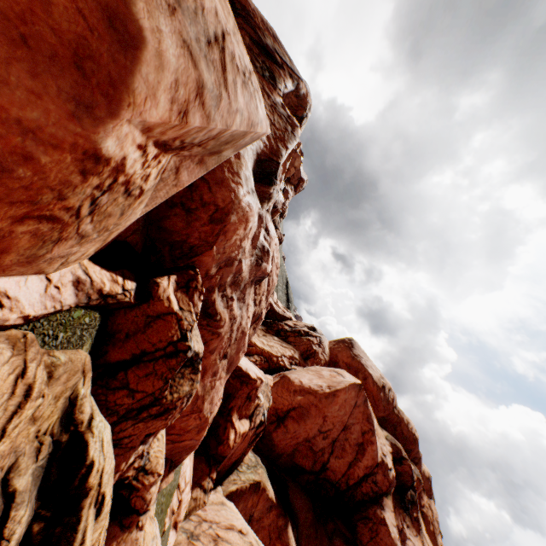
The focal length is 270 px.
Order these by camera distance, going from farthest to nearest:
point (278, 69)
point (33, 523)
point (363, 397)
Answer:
1. point (363, 397)
2. point (278, 69)
3. point (33, 523)

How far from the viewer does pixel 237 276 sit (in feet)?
18.8

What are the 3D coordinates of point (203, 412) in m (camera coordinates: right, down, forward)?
(-1.67, 3.36, 6.57)

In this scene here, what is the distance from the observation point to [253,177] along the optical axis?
5375mm

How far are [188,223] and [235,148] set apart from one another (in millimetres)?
1412

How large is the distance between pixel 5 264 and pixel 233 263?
3674mm

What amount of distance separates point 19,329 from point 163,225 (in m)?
2.06

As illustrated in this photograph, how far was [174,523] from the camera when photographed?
34.0 ft

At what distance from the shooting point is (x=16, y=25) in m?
1.07

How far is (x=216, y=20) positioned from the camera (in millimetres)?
1893

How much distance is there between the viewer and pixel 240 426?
16.1m

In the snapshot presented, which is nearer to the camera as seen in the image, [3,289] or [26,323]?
[3,289]

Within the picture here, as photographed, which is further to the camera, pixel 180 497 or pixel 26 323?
pixel 180 497

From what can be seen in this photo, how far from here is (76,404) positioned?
2.70 meters

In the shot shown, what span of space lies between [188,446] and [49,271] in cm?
671

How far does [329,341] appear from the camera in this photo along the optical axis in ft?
157

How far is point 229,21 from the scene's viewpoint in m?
2.28

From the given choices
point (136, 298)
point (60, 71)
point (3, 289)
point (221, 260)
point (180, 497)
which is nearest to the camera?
point (60, 71)

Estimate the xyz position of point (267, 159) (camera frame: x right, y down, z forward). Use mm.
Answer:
(-112, -2282, 5512)

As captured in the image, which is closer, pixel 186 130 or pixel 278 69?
pixel 186 130

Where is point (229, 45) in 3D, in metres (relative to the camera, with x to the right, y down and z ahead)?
(-0.33, -1.75, 2.10)

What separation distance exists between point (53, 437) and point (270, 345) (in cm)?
3786

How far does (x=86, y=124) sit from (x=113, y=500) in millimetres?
5569
